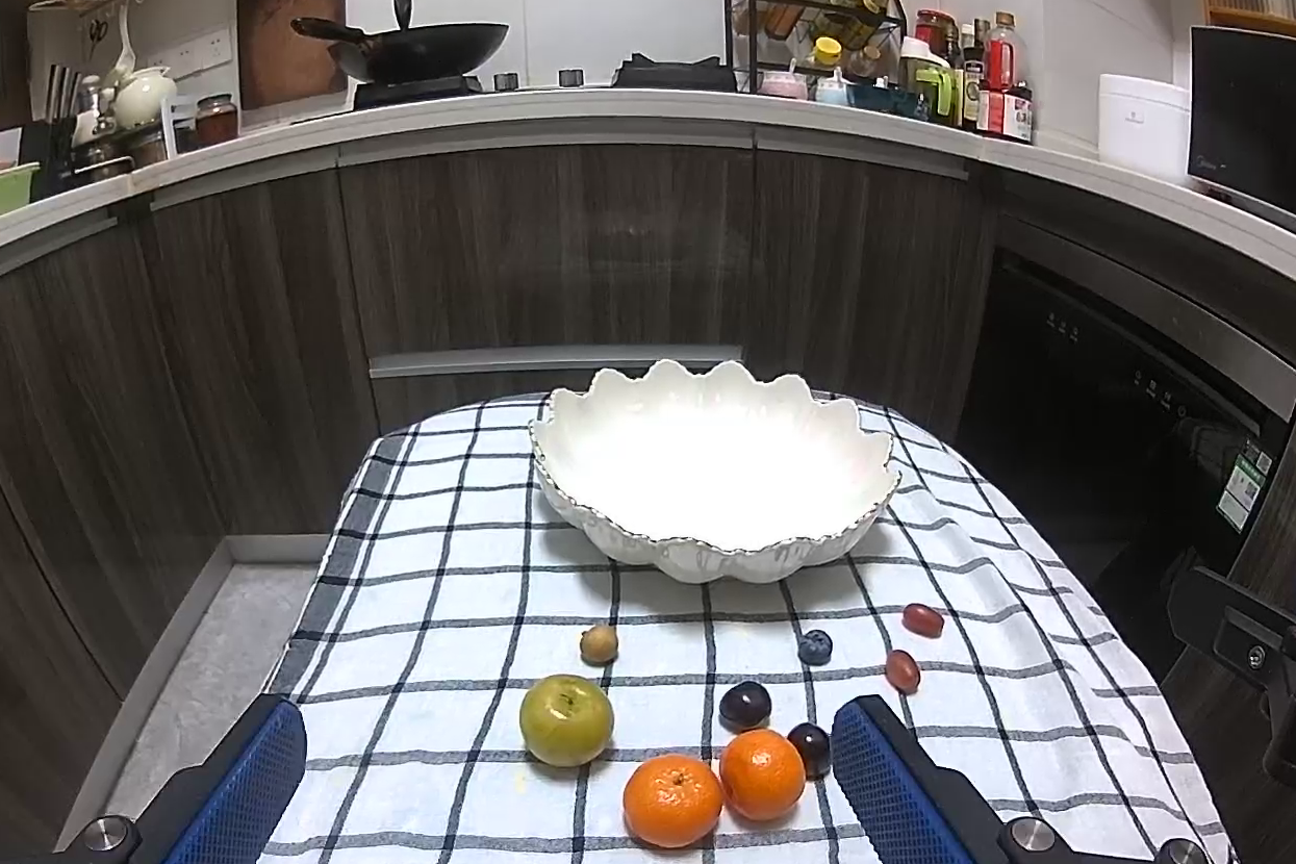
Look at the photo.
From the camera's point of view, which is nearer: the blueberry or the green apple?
The green apple.
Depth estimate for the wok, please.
~82.1 centimetres.
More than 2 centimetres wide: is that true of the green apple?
Yep.
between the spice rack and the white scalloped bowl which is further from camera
The spice rack.
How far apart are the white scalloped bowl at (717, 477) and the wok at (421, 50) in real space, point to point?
~86.6 centimetres.
